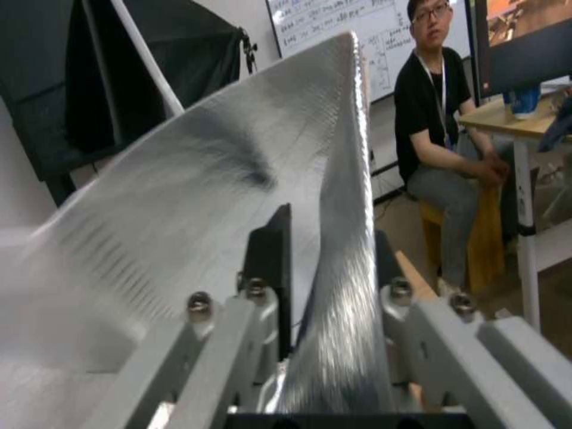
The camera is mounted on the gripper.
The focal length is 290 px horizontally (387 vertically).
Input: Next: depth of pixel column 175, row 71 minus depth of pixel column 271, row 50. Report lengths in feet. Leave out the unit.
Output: -4.3
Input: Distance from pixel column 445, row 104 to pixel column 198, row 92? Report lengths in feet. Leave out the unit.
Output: 4.1
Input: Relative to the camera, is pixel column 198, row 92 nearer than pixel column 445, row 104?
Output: Yes.
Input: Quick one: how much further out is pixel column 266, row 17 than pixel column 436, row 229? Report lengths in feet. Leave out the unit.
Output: 1.5
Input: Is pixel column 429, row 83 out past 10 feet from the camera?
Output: No.
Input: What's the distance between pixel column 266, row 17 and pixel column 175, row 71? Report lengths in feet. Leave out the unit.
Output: 4.8
